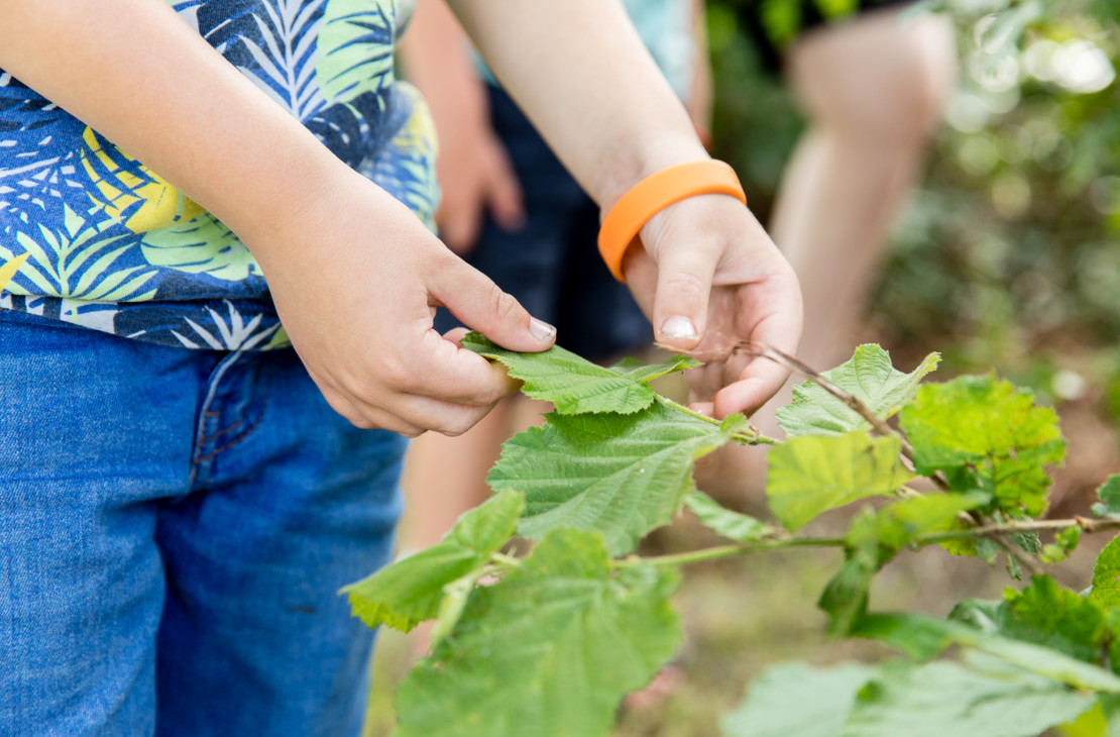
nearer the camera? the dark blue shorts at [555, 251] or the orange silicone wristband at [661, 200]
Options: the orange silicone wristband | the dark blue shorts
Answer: the orange silicone wristband
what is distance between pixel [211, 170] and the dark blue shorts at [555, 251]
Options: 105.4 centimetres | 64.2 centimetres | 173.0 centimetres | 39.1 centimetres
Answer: 64.2 centimetres
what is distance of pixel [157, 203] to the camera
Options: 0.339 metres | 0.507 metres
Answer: 0.507 metres
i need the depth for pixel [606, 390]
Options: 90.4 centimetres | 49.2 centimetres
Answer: 49.2 centimetres
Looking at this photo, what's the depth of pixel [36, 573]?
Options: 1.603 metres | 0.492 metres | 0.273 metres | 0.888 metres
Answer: 0.492 metres
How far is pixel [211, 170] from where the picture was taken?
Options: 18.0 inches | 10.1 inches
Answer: 18.0 inches
